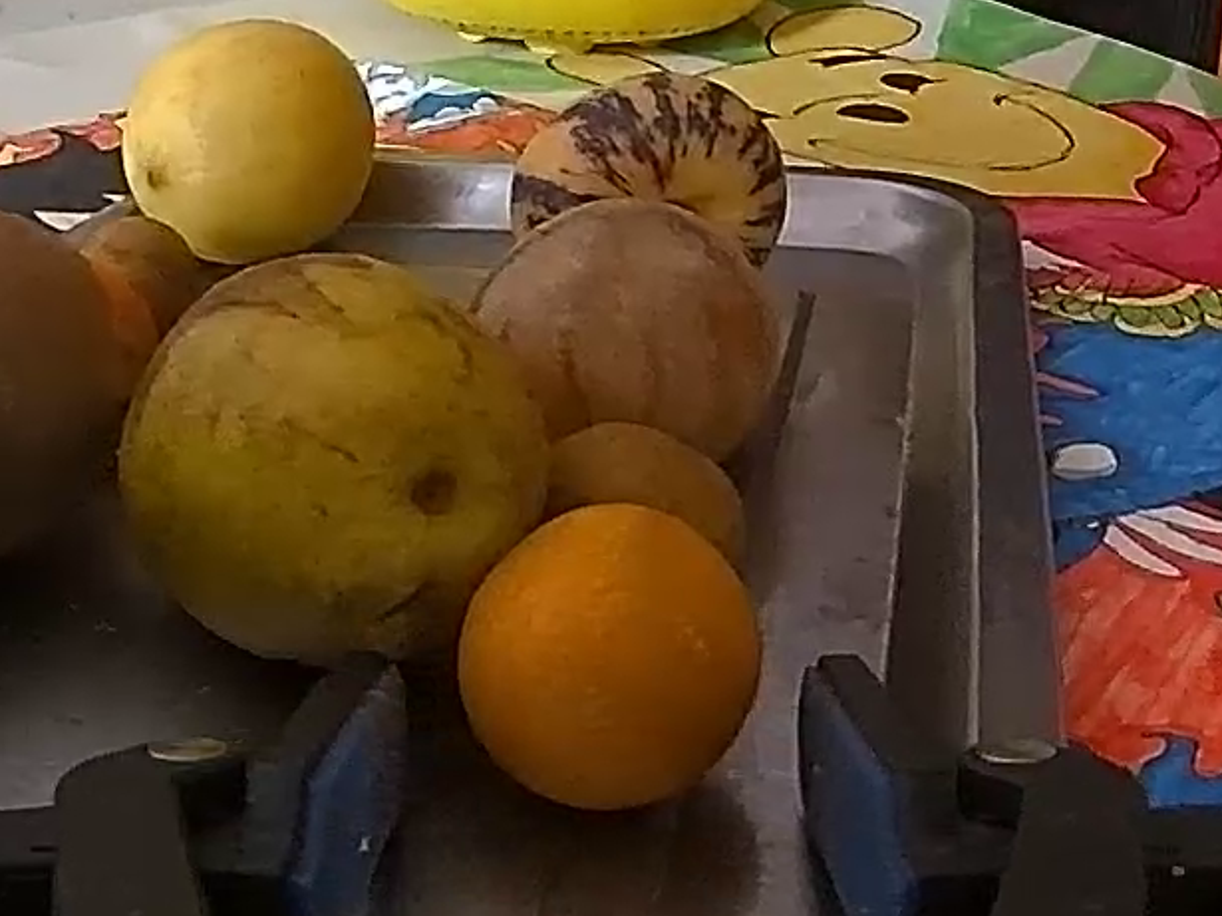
Operator: If the small orange fruit at (611,644) were moved halfway toward the yellow fruit at (247,134), would it then be right of the yellow fruit at (247,134) in the camera's view?
Robot: yes
Operator: Cutting a taut straight cable from the camera to each object, which object, the small orange fruit at (611,644) or the yellow fruit at (247,134), gets the shorter cable?
Robot: the small orange fruit
Operator: Suppose a robot labels objects in order along a horizontal pass, and the small orange fruit at (611,644) gets a later label than the yellow fruit at (247,134). Did it start at the left or right?
Robot: left
Operator: Would a student be correct in claiming the camera is closer to the yellow fruit at (247,134) than to the small orange fruit at (611,644)?
Robot: no
